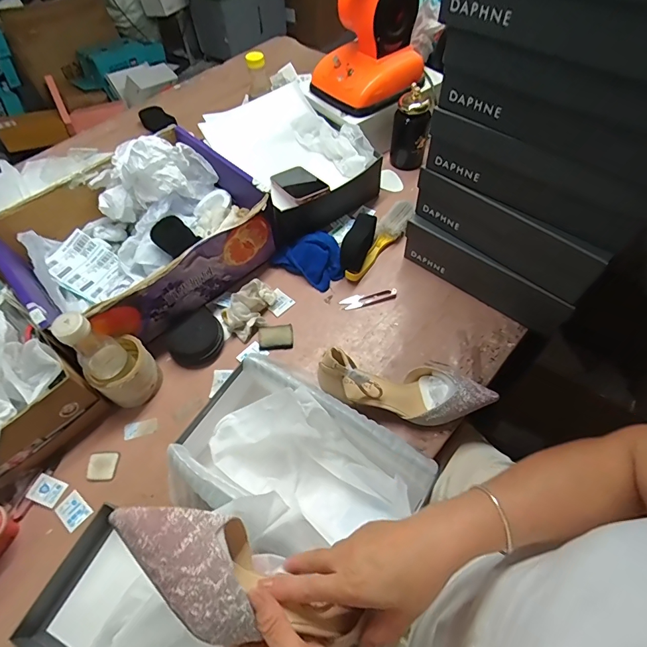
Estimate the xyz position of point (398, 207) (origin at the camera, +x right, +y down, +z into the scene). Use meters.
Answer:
(0.150, -0.235, 0.805)

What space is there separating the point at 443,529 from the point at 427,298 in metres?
0.45

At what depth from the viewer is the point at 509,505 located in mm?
348

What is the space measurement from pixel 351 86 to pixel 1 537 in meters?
0.95

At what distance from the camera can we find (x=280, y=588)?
1.103 ft

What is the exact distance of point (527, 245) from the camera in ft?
1.89

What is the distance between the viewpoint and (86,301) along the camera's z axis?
70.6 cm

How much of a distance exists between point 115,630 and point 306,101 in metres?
0.94

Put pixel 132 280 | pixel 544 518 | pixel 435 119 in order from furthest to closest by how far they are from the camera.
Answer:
pixel 132 280 > pixel 435 119 > pixel 544 518

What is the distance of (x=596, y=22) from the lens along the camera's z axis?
35.7 cm

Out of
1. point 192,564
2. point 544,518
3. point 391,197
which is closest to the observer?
point 192,564

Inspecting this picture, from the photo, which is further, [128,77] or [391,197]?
[128,77]

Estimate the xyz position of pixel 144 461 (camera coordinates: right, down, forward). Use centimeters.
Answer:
(-26.3, 20.3, 58.8)

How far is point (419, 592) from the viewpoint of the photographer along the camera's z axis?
31.4 centimetres

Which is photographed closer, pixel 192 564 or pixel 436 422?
pixel 192 564

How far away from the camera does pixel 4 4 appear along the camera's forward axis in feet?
6.47

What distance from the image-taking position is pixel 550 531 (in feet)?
1.08

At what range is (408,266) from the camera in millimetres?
764

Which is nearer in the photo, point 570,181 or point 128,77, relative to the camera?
point 570,181

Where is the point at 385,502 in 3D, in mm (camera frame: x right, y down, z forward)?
(79, 228, 510)

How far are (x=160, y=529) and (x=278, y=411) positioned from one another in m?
0.23

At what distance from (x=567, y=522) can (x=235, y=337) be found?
52.6 cm

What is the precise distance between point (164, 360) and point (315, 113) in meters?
0.61
